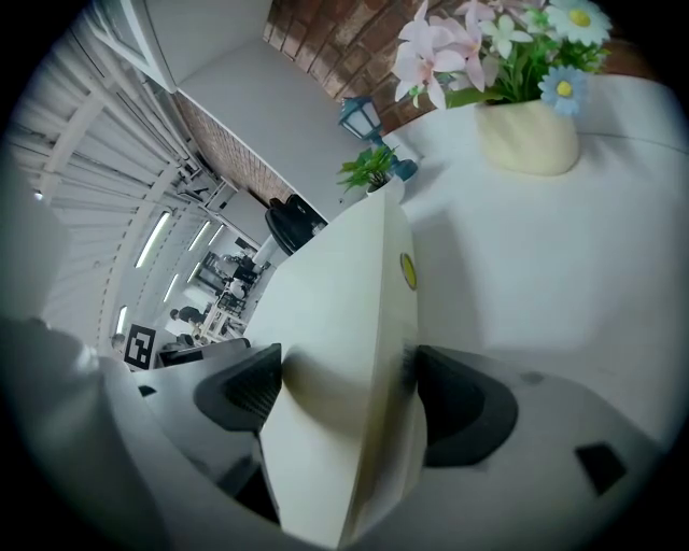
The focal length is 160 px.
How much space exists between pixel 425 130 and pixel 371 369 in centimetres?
39.7

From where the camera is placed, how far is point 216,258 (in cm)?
367.5

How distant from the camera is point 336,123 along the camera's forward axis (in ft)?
1.033

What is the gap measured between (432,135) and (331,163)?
0.227m

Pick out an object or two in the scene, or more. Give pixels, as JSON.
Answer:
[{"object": "round yellow sticker", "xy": [408, 269]}]

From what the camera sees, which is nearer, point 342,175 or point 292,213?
point 342,175

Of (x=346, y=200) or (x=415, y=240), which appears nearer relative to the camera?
(x=415, y=240)

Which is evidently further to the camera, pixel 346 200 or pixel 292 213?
pixel 292 213

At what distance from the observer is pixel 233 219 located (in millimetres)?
2159

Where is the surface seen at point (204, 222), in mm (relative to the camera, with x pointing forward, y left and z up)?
(3470, 3837, 1306)

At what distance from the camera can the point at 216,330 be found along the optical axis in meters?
2.295

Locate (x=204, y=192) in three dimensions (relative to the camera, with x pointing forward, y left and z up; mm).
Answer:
(2717, 3158, 1745)

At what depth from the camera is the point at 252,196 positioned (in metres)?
2.262

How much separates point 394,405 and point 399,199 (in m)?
0.251

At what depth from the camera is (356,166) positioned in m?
0.231

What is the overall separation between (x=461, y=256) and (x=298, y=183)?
1.074 feet

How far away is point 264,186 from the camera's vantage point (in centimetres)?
159.9

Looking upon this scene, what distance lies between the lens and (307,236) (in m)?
0.734
